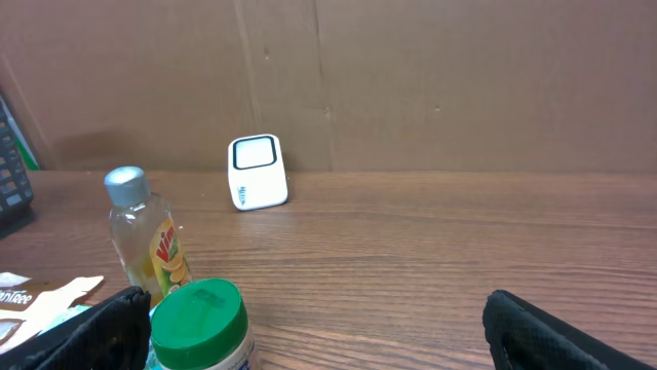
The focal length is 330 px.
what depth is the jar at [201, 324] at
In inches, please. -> approx. 9.0in
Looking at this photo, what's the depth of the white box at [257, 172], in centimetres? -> approx. 53.1cm
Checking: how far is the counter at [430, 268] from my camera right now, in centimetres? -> approx. 37.4cm
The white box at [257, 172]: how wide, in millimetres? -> approx. 89mm
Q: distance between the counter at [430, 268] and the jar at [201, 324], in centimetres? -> approx. 25.1cm
